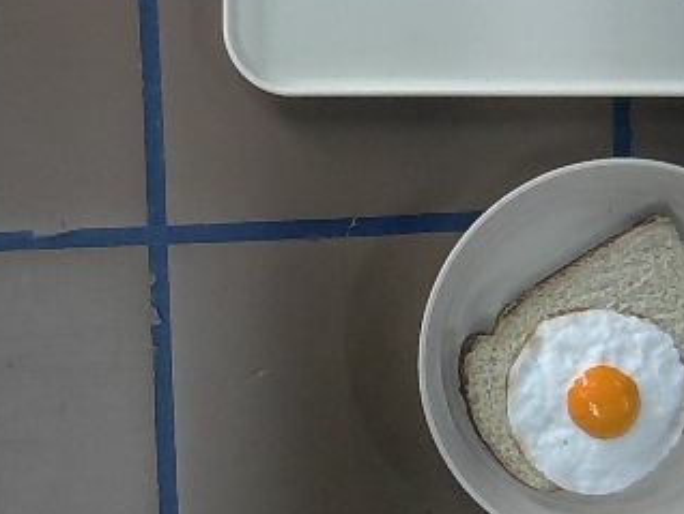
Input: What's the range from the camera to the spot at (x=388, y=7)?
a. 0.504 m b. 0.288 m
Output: a. 0.504 m
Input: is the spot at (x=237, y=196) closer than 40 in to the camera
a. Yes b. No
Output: a. Yes
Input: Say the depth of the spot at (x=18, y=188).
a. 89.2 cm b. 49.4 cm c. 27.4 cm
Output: b. 49.4 cm
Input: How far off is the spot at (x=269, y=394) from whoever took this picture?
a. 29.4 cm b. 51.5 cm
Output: b. 51.5 cm
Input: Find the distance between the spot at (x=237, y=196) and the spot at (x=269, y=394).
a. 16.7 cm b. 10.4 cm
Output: b. 10.4 cm
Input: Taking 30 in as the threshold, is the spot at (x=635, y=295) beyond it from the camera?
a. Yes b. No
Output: b. No
